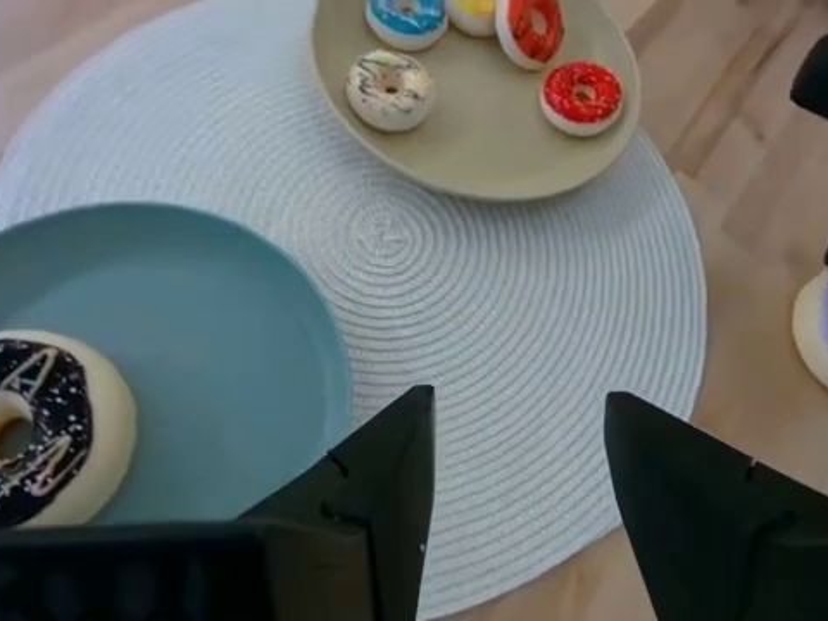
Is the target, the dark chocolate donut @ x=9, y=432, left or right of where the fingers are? Left.
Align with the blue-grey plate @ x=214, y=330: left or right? left
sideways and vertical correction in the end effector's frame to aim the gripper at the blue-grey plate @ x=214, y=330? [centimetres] Move the gripper 13.3 cm left and 3.9 cm down.
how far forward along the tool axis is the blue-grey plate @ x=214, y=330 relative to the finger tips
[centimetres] 14.4 cm forward.
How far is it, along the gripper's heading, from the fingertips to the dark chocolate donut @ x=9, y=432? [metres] Around 0.084 m to go.
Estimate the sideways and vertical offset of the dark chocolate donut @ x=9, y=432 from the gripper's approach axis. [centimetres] It's 18.7 cm left and 5.7 cm down.
